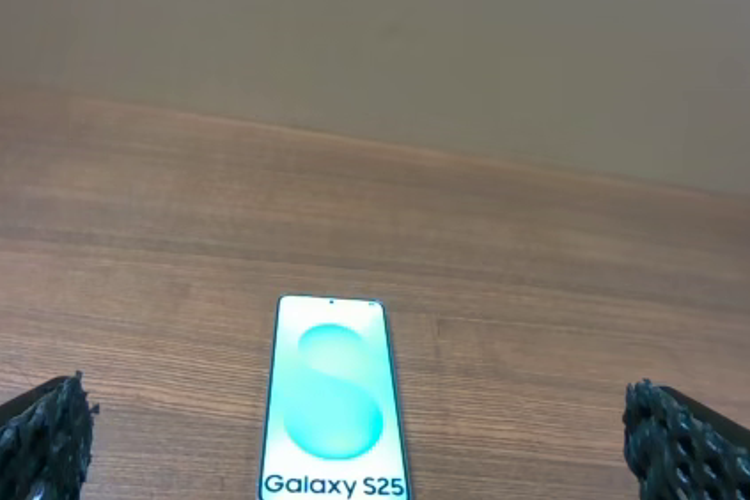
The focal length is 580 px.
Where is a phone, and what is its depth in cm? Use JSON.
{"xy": [335, 460], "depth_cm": 27.3}
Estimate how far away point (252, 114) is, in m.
0.62
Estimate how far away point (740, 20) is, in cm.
56.6
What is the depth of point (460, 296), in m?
0.41
